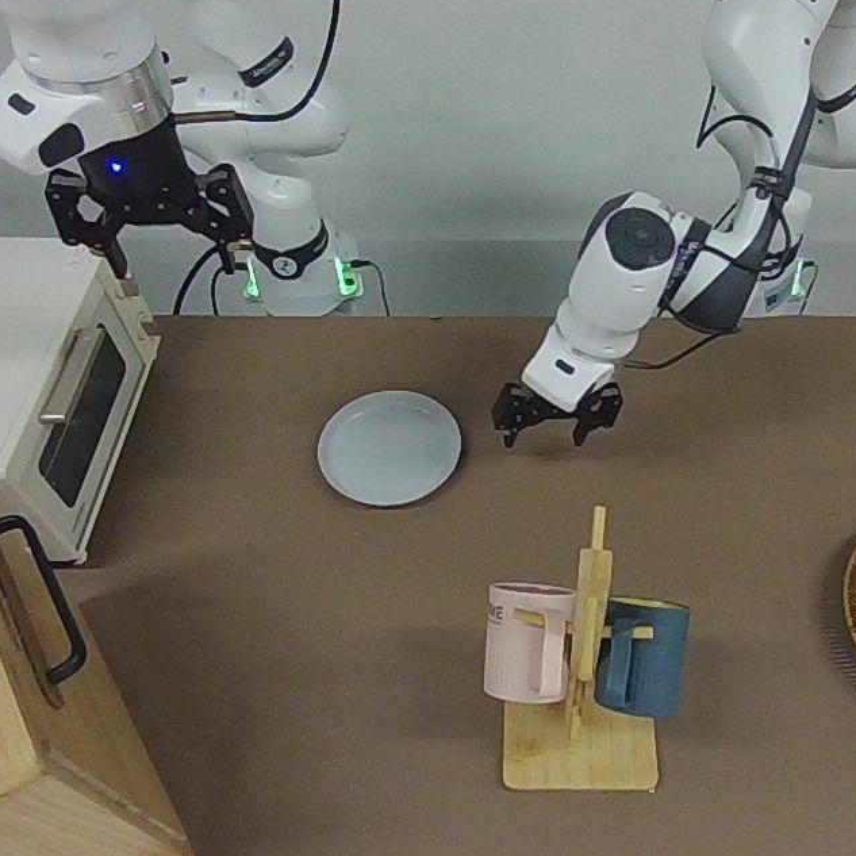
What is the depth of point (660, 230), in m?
0.771
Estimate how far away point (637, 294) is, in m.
0.776
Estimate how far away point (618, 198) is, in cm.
84.9
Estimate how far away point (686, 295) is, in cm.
84.4
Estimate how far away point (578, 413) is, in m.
0.973
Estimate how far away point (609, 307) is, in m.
0.790
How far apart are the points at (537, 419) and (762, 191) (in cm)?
34.6
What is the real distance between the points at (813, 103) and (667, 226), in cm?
20.2
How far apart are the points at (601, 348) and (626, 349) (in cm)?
3.1
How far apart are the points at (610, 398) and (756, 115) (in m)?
0.338
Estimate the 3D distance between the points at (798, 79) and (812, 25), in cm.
4.9
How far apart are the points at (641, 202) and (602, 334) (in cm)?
14.0
